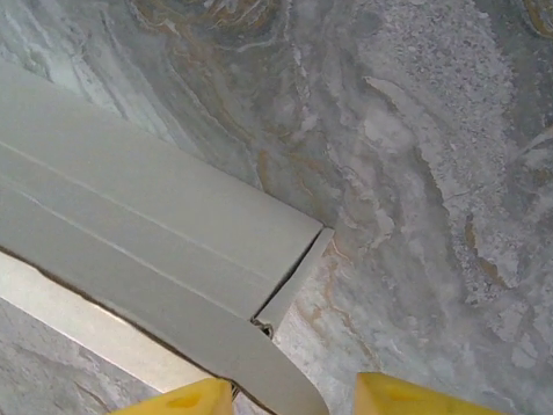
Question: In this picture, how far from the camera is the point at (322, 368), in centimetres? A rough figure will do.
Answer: 23 cm

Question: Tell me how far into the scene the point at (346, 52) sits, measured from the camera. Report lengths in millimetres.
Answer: 214 mm

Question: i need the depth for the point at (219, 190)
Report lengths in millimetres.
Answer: 198 mm

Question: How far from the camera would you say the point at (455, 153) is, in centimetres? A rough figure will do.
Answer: 21 cm

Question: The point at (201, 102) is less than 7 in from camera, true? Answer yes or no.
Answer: no

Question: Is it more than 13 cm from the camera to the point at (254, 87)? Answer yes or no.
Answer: yes

